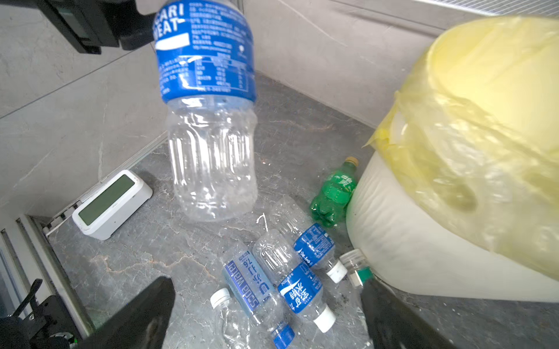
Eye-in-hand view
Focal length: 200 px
### If the gripper were lined up over the green bottle near (329, 205) but meant to reach the blue-labelled bottle near (202, 35), which way should it shift in the image, left or right?
Left.

### Does the yellow bag near (464, 140) appear somewhere other than right of the photo's centre?
No.

### Moving the blue-labelled bottle near (202, 35) and the green bottle near (329, 205) only sideways so that one eclipses the other as seen from the camera, which does the eclipsing, the blue-labelled bottle near (202, 35) or the green bottle near (329, 205)?
The blue-labelled bottle.

